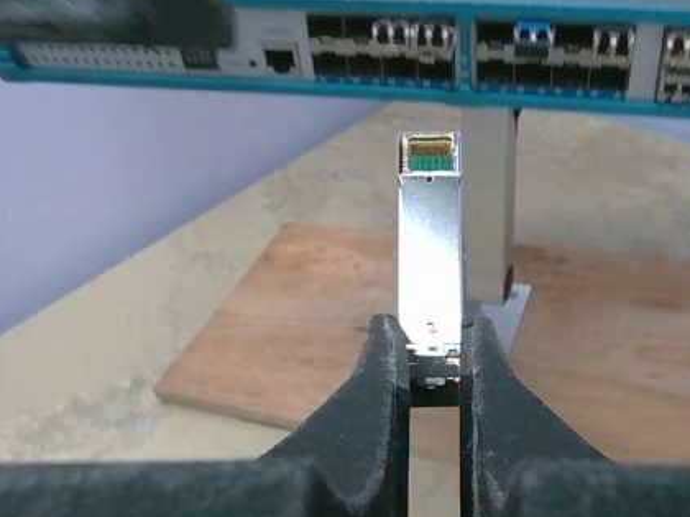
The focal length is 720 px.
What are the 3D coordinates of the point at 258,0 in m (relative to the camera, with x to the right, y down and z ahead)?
(-0.031, -0.097, 0.275)

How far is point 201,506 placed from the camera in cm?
3.5

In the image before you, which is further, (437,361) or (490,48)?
(490,48)

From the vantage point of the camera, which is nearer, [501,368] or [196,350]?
[501,368]

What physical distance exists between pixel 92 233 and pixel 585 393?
52.3 cm

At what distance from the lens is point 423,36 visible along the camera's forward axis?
262 millimetres

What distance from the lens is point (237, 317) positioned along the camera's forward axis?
0.63 metres

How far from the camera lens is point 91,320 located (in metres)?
0.70

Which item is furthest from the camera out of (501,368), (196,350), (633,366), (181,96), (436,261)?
(181,96)

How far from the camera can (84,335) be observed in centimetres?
68.7

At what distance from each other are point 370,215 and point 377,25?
457 mm

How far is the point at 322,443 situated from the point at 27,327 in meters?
0.70

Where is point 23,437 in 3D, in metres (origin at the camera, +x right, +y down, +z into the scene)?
(-0.251, 0.142, 0.603)

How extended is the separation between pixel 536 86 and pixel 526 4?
0.03 m

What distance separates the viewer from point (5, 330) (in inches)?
29.56

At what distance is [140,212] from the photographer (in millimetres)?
786

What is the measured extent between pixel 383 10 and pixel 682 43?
0.11m

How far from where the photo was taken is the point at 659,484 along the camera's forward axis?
0.03m

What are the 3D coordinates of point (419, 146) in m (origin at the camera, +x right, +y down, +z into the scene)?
(0.016, -0.024, 0.151)

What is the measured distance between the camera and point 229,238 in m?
0.75

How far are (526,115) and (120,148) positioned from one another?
433 mm

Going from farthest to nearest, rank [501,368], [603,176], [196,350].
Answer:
[603,176]
[196,350]
[501,368]

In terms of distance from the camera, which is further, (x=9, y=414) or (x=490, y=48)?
(x=9, y=414)
